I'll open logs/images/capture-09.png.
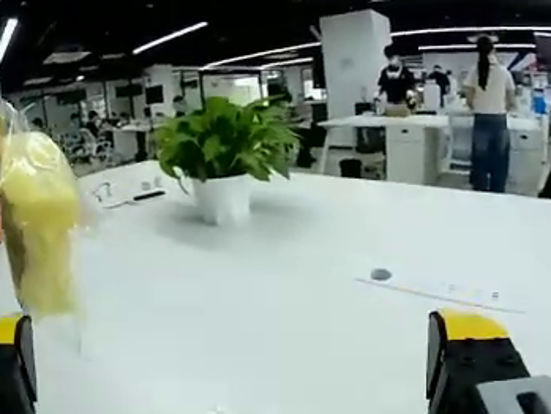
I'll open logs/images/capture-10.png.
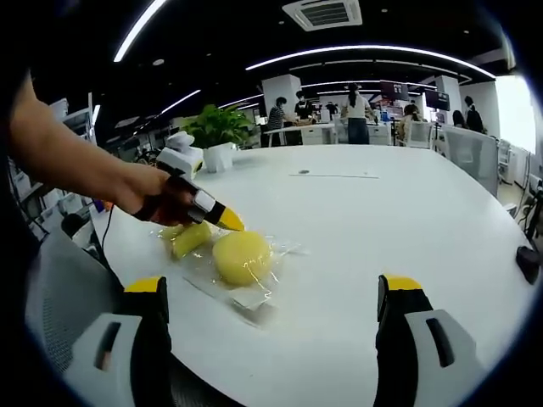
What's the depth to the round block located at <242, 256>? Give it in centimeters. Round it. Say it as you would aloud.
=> twenty-two centimetres
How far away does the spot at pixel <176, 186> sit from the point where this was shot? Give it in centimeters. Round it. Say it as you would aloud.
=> twenty-three centimetres
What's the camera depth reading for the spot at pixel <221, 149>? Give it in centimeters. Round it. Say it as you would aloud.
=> seventy-eight centimetres
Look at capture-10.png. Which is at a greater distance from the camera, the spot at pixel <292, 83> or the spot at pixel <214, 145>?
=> the spot at pixel <292, 83>
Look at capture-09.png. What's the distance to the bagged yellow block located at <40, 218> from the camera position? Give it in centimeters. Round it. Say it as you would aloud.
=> twelve centimetres
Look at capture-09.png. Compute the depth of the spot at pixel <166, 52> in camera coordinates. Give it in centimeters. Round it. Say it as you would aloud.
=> five hundred twenty-seven centimetres
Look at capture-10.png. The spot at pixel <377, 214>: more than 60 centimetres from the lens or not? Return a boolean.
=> false
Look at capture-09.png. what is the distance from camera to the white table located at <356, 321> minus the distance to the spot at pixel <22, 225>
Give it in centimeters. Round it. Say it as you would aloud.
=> thirty-three centimetres
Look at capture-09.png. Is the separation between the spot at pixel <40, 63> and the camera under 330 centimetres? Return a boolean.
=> false
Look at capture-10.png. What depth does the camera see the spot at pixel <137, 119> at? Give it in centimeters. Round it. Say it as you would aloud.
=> four hundred thirty-one centimetres
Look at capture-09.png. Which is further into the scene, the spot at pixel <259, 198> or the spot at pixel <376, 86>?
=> the spot at pixel <376, 86>
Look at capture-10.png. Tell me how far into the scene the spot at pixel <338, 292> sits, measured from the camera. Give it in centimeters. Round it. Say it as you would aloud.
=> eighteen centimetres
